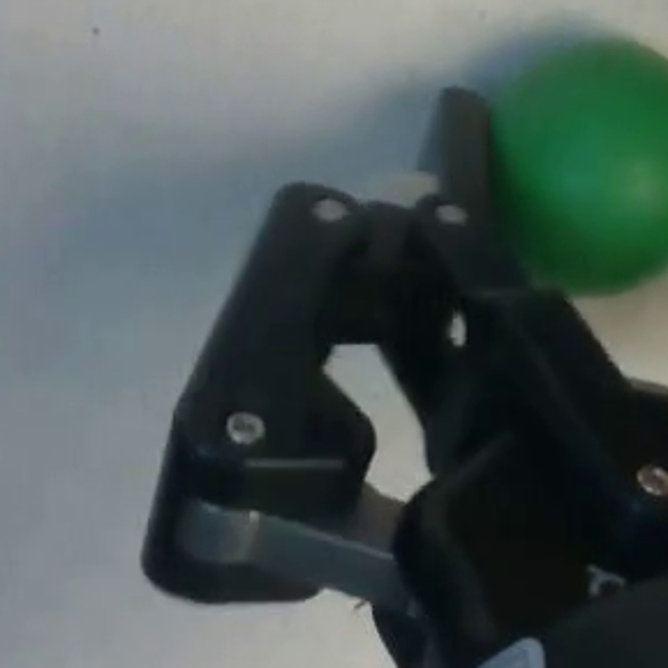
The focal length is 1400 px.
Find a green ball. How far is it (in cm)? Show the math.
Position in the image: (604, 130)
Opposite edges: (605, 40), (605, 292)
Apparent size = 292 − 40 = 252 px
Actual size ≈ 4.3 cm
Depth = focal length × actual size / apparent size = 1400 × 4.3 / 252 = 23.9 cm
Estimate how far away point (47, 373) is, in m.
0.298
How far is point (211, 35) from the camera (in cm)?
24.8
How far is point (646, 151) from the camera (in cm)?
22.2
